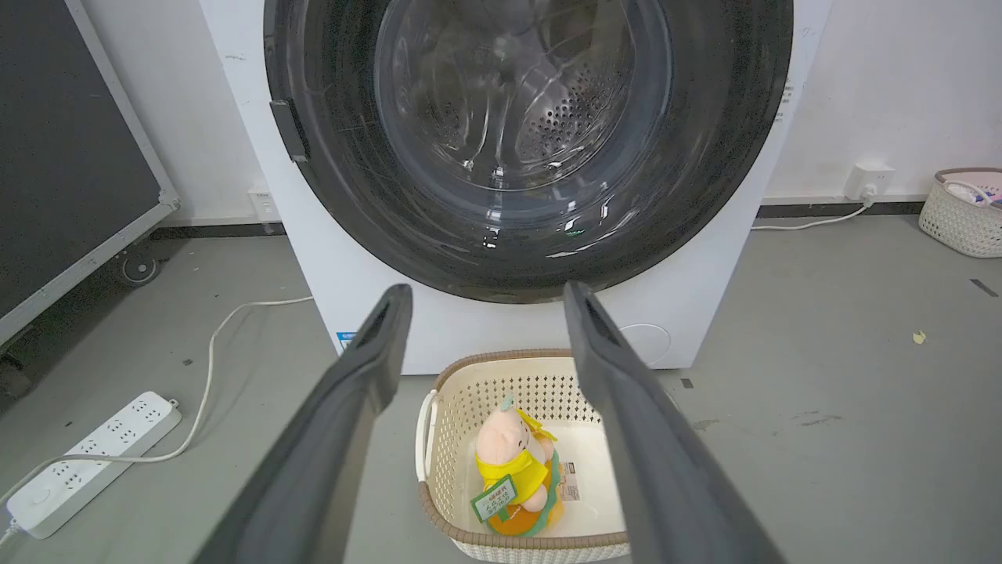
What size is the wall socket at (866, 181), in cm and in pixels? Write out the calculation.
True size: about 10.7 cm
Endpoints: (850, 174), (886, 190)
Apparent size = sqrt((886 - 850)^2 + (190 - 174)^2) = 39 px
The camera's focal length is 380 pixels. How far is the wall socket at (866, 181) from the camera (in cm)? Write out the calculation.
Depth = focal length * true size / apparent size = 380 * 10.7 / 39 = 104.3 cm
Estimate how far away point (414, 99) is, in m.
0.43
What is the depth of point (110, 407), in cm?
69.4
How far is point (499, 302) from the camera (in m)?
0.51
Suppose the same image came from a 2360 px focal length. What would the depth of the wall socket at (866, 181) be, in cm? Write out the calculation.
Depth = focal length * true size / apparent size = 2360 * 10.7 / 39 = 647.5 cm
